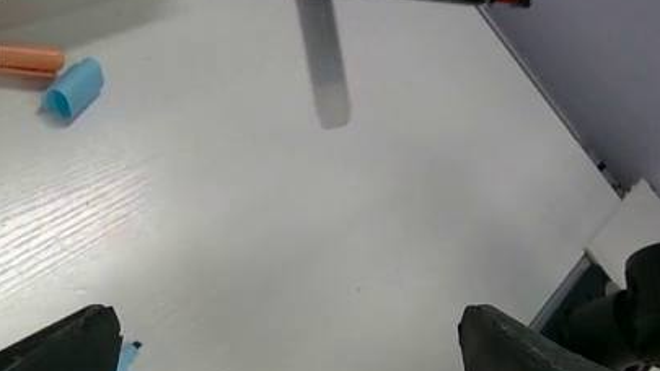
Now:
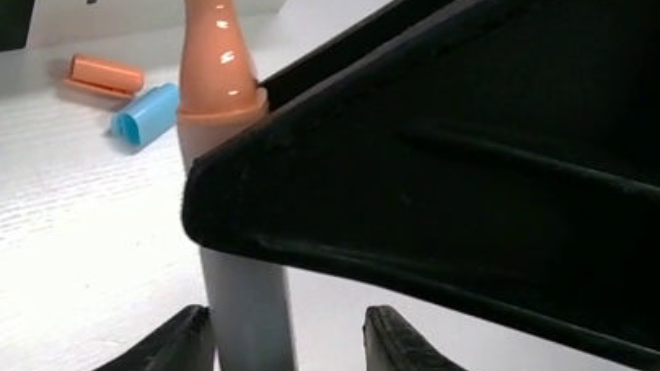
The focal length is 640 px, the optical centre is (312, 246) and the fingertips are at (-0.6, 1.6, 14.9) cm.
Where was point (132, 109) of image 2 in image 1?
[59, 85]
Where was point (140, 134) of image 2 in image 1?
[70, 107]
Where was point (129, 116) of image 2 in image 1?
[58, 92]
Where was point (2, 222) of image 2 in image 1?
out of view
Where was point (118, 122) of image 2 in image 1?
[48, 99]
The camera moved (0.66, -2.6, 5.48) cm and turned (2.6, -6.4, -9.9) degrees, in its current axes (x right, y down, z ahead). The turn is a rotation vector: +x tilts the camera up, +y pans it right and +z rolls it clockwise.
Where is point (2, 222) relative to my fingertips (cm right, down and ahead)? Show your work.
In image 1: out of view, so can't triangulate
Depth by eye ≈ 32.0 cm
Right of the camera = (x − centre x) × depth ÷ focal length = (2 − 312) × 32.0 ÷ 640 = -15.5 cm
Down from the camera = (y − centre y) × depth ÷ focal length = (222 − 246) × 32.0 ÷ 640 = -1.2 cm
From the fingertips = (right, down, depth) − fingertips = (-15.5, -1.2, 32.0) − (-0.6, 1.6, 14.9) = (-14.9, -2.8, 17.1) cm
Between the fingers? no
